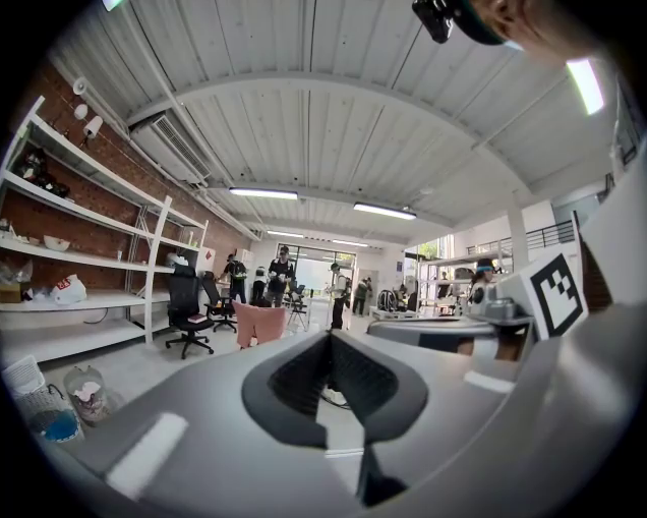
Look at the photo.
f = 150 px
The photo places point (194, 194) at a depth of 2.38 metres.
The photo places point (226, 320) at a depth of 2.56 metres.
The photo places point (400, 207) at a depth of 2.79 metres.
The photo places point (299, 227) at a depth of 4.41 metres.
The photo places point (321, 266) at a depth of 4.75 metres.
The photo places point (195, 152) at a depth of 1.62 metres.
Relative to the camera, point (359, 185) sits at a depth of 2.44 metres.
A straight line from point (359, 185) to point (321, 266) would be 2.82 metres long.
